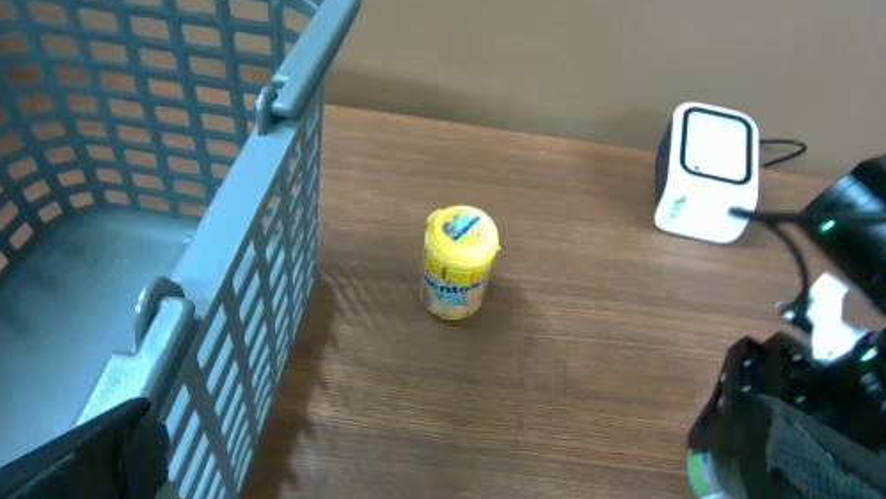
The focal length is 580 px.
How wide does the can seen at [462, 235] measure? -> 5.3 centimeters
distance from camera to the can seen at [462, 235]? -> 43.8 centimeters
